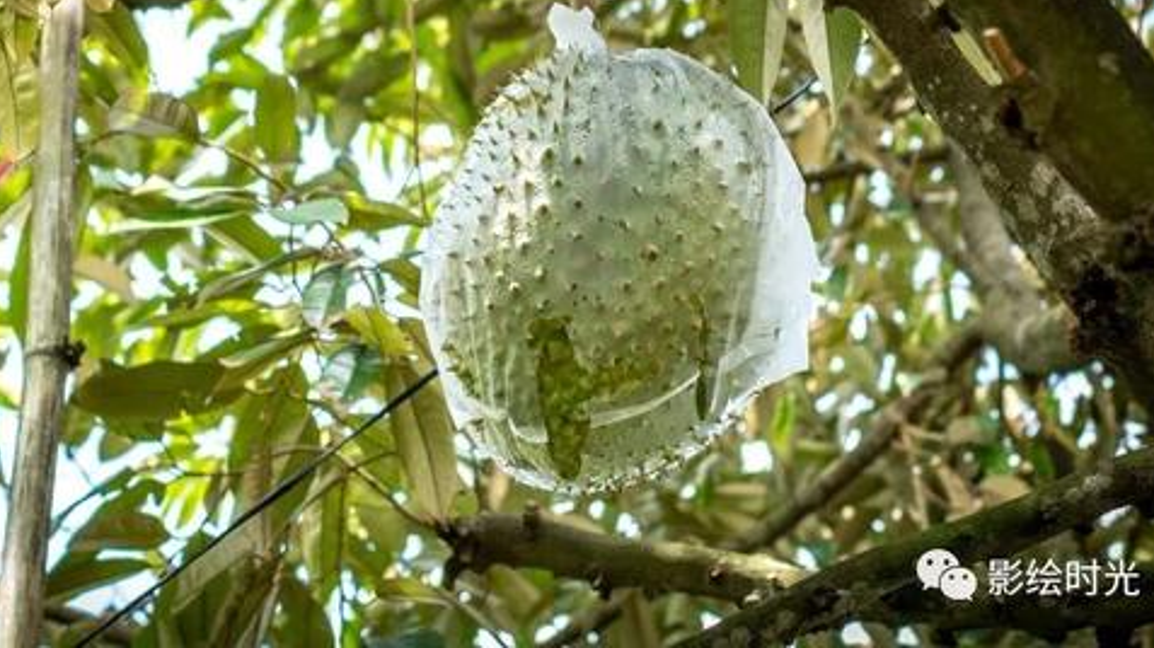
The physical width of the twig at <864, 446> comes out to 0.02 m.
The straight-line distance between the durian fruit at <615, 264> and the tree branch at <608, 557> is 0.53 m.
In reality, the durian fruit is 0.20 m wide.
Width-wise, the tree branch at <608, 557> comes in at 0.04 m.
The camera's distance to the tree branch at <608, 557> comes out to 2.09 m.
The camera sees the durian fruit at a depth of 1.60 m.
